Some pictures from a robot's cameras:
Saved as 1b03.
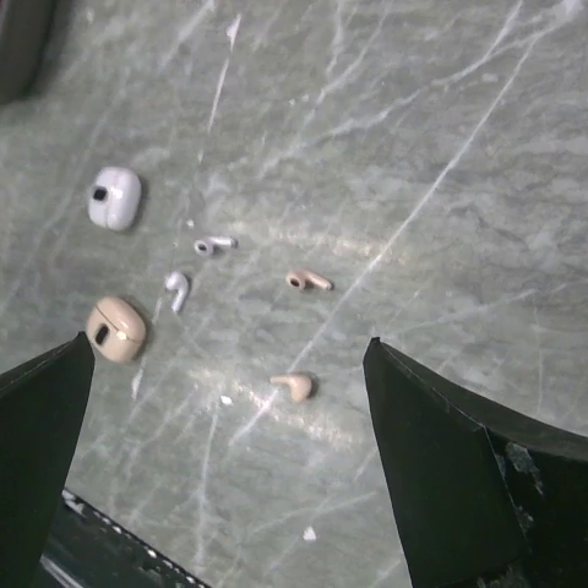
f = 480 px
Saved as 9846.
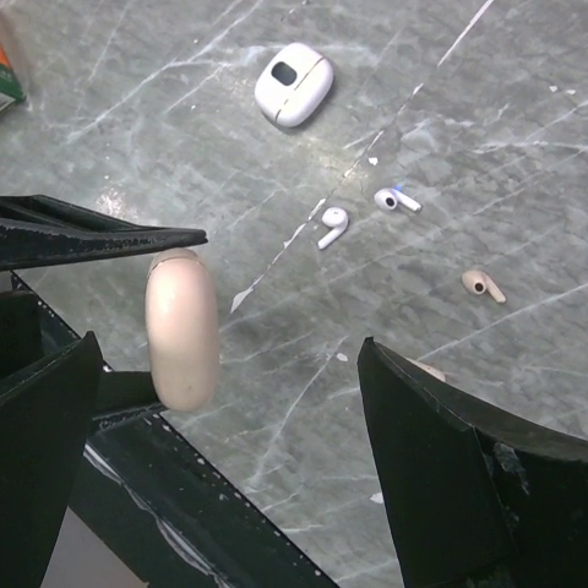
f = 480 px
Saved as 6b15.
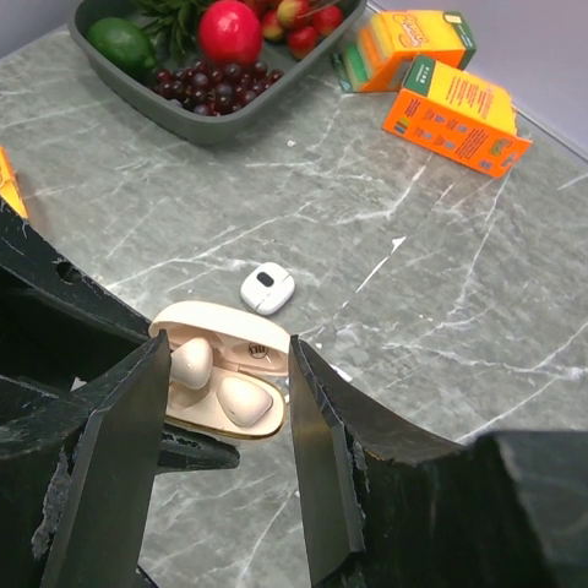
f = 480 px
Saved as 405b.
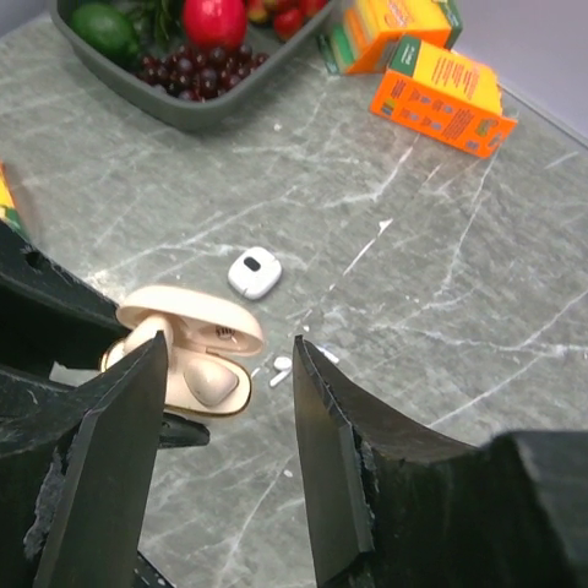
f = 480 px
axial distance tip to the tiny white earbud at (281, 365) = 7 inches
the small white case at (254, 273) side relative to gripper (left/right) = Right
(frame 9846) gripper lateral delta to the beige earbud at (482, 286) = 6 inches right
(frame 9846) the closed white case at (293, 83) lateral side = Right
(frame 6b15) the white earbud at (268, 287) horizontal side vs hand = Right
